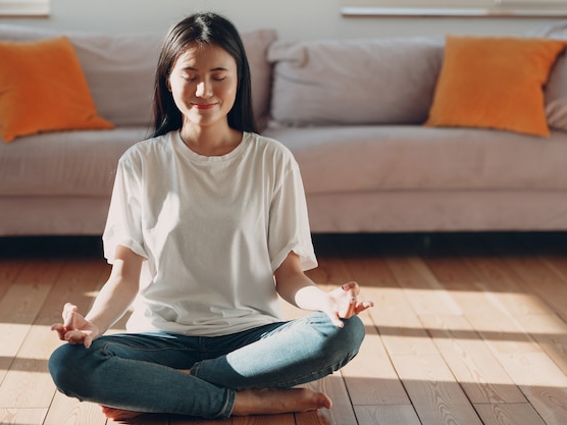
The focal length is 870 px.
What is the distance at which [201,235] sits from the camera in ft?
6.12

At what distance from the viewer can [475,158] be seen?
10.2ft

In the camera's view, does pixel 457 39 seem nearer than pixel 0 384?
No

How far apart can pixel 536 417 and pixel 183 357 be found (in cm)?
78

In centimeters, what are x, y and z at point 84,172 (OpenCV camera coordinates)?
(-68, -14, 300)

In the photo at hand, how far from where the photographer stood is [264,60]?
3.60 m

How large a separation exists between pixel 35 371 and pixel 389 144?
4.95 ft

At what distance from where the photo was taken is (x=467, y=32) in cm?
405

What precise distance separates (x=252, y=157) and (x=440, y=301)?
3.48 ft

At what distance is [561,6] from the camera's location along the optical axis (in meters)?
4.08

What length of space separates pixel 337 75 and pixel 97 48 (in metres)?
0.98

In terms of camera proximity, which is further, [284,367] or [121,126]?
[121,126]

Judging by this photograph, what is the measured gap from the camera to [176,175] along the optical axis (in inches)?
75.1

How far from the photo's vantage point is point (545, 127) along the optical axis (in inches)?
125

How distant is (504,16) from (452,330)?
207 centimetres

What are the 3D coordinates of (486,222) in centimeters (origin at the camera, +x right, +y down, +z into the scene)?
(74, 4, 317)

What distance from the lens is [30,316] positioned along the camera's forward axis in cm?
256

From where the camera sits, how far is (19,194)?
3039 millimetres

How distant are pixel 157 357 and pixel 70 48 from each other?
193cm

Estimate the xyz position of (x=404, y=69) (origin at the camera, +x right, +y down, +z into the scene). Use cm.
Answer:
(49, -58, 353)

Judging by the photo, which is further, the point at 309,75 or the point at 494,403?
the point at 309,75
